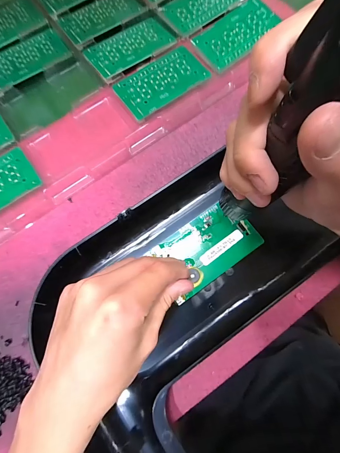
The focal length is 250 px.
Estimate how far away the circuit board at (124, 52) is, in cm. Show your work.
Opposite edges: (93, 66), (164, 28)
Physical span ≈ 10.2 cm
Apparent span = √((164 − 93)² + (66 − 28)²) = 81 px
Depth = focal length × physical span ÷ apparent span = 250 × 10.2 ÷ 81 = 31.5 cm
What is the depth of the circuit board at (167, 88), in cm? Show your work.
Opposite edges: (124, 104), (198, 60)
Physical span ≈ 10.3 cm
Apparent span = √((198 − 124)² + (104 − 60)²) = 86 px
Depth = focal length × physical span ÷ apparent span = 250 × 10.3 ÷ 86 = 29.9 cm
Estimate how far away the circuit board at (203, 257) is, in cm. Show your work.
Opposite edges: (176, 302), (263, 240)
Physical span ≈ 10.6 cm
Apparent span = √((263 − 176)² + (302 − 240)²) = 107 px
Depth = focal length × physical span ÷ apparent span = 250 × 10.6 ÷ 107 = 24.8 cm
